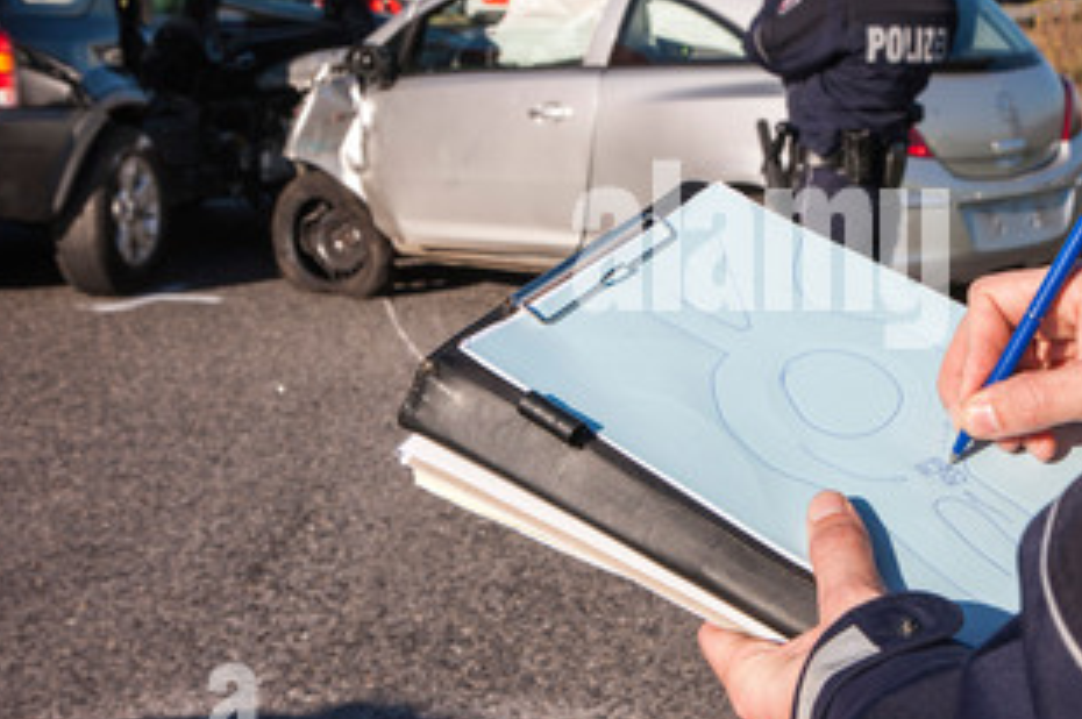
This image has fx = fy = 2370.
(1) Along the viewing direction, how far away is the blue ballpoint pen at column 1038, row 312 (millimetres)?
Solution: 1139 mm
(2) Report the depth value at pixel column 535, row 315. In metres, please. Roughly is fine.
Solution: 1.17 m
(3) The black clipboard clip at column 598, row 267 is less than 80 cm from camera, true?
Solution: Nope
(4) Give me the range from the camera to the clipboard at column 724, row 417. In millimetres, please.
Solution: 1159 mm
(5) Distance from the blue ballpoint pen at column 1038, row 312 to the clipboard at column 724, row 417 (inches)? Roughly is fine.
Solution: 6 in
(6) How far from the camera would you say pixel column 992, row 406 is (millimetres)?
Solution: 1112 mm
